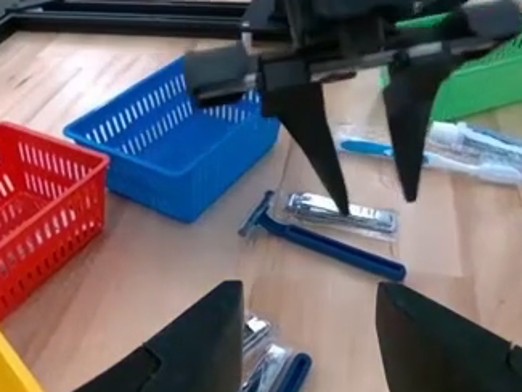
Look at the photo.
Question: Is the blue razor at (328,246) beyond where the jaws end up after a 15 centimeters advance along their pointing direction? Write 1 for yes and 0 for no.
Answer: 1

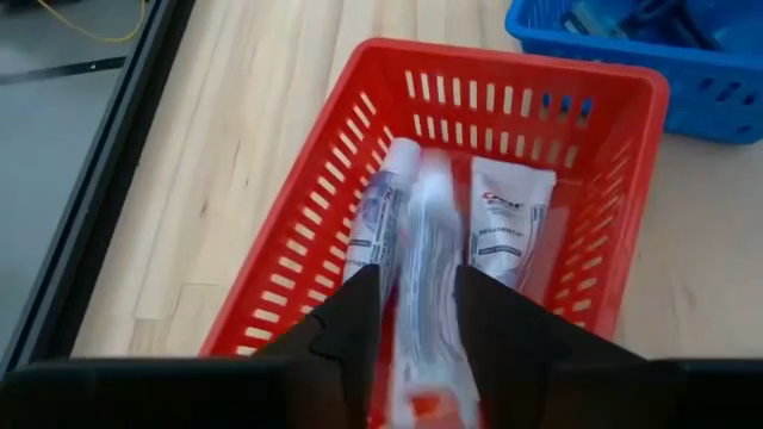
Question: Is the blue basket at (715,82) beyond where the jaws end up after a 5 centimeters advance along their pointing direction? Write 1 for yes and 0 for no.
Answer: 0

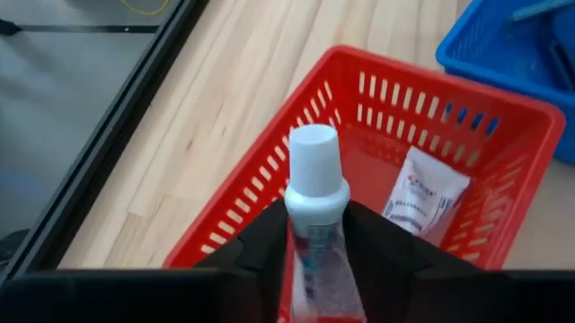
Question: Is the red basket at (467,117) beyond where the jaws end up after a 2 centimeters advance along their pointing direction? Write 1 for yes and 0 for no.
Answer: 1

